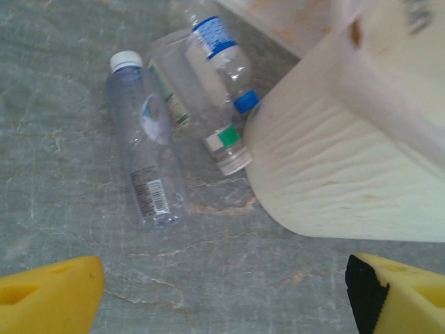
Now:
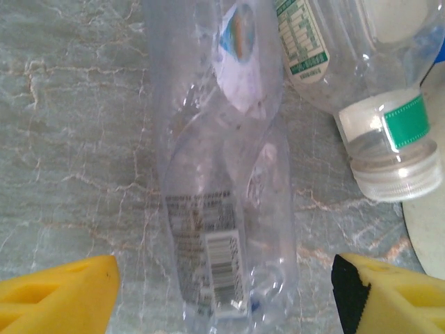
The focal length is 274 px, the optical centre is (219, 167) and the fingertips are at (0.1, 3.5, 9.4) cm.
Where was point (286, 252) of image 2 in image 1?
[181, 188]
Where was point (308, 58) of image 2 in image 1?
[182, 116]
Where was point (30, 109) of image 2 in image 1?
[57, 152]
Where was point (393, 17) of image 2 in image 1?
[209, 98]
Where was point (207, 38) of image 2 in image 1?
[137, 114]
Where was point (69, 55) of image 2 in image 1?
[73, 126]
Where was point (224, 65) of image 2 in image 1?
[146, 123]
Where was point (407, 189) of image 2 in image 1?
[237, 165]
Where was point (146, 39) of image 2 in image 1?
[109, 115]
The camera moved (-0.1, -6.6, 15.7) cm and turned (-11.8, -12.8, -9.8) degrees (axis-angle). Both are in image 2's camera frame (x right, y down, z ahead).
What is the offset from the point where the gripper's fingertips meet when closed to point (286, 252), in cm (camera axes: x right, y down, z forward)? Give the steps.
Same point in image 1: (181, 188)
Lens distortion: small
With the camera's turn undone = (181, 188) rotated by (11.8, 12.8, 9.8) degrees = (244, 130)
Shift in y = 130 - 252 = -122 px
Pixels from centre = 130 - 167 = -37 px
Depth = (focal length * move down - pixels from centre * move ahead) / shift = (274 * (-6.6) - (-37) * 15.7) / (-122) = (-1808.4 - (-580.9)) / (-122) = -1227.5 / (-122) = 10.1 cm
Right of the camera = (x - centre x) * depth / focal length = (286 - 219) * 10.1 / 274 = 2.5 cm
Down from the camera = (y - centre y) * depth / focal length = (252 - 167) * 10.1 / 274 = 3.1 cm
Offset = (right, down, depth) - fingertips = (2.5, 3.1, 10.1) - (0.1, 3.5, 9.4) = (2.4, -0.4, 0.7) cm
Would closing now pinch that exact spot? maybe
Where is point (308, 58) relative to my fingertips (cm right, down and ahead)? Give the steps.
Same point in image 1: (182, 116)
Lens distortion: small
With the camera's turn undone = (182, 116) rotated by (11.8, 12.8, 9.8) degrees = (258, 54)
Shift in x = 258 - 308 = -50 px
Pixels from centre = 258 - 219 = 39 px
Depth = (focal length * move right - pixels from centre * move ahead) / shift = (274 * (-0.1) - 39 * 15.7) / (-50) = (-27.4 - 612.3) / (-50) = -639.7 / (-50) = 12.8 cm
Right of the camera = (x - centre x) * depth / focal length = (308 - 219) * 12.8 / 274 = 4.2 cm
Down from the camera = (y - centre y) * depth / focal length = (58 - 167) * 12.8 / 274 = -5.1 cm
Offset = (right, down, depth) - fingertips = (4.2, -5.1, 12.8) - (0.1, 3.5, 9.4) = (4.1, -8.6, 3.4) cm
Would closing now pinch that exact spot? no
